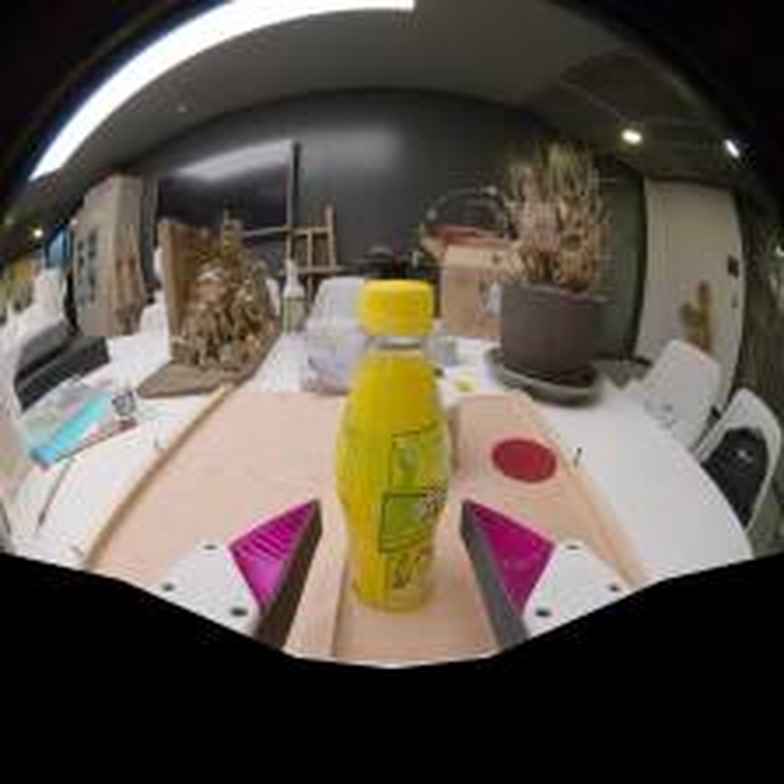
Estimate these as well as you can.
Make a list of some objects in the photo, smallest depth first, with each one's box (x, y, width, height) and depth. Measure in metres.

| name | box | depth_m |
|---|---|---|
| yellow bottle | [336, 280, 116, 329] | 0.128 |
| red round coaster | [494, 438, 62, 45] | 0.364 |
| gray plant pot | [500, 280, 106, 105] | 0.489 |
| bronze sculpture | [140, 217, 140, 179] | 0.581 |
| cardboard box | [441, 245, 73, 98] | 0.811 |
| white chair | [136, 290, 32, 42] | 1.453 |
| white chair | [312, 276, 52, 42] | 1.794 |
| black television | [154, 140, 140, 98] | 1.914 |
| wooden easel | [287, 206, 56, 106] | 2.251 |

